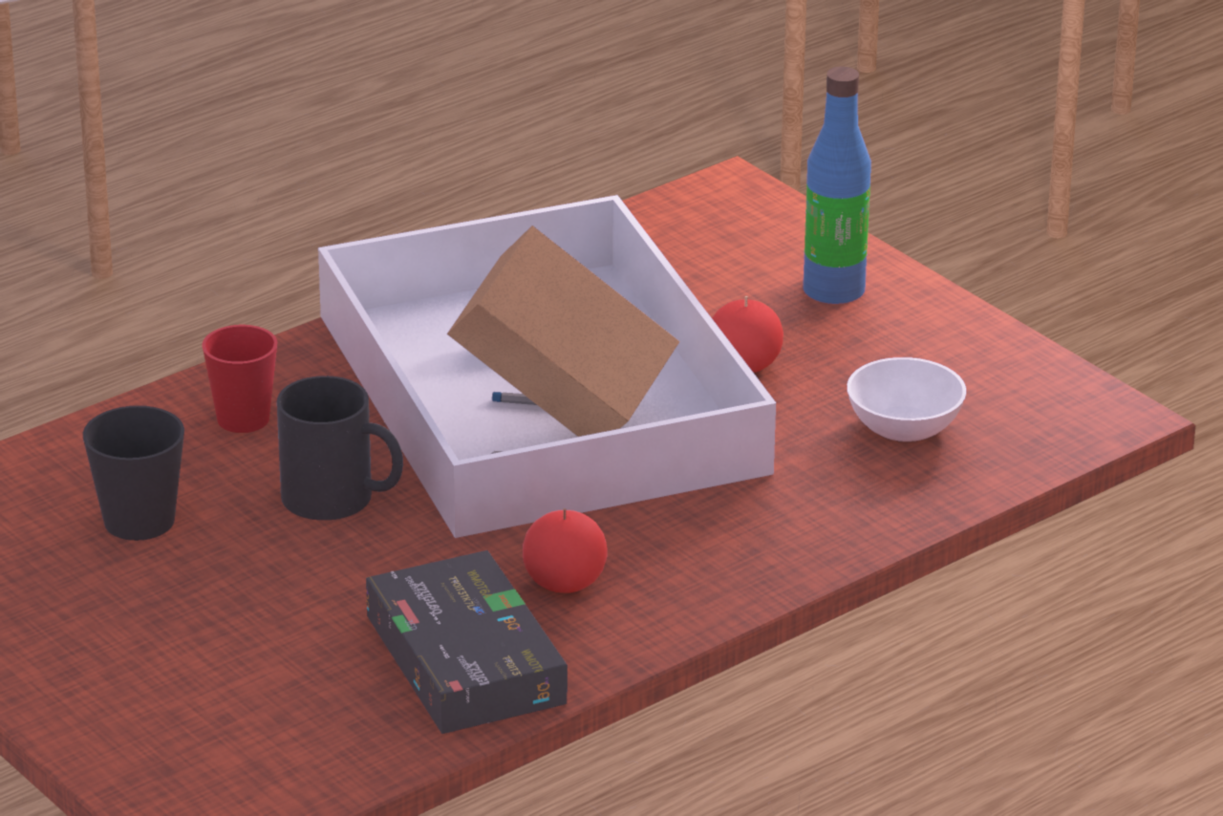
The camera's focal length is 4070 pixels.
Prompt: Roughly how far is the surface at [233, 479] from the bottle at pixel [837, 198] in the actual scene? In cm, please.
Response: 64

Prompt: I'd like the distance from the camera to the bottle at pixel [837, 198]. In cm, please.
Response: 383

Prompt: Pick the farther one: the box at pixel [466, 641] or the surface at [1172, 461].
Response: surface at [1172, 461]

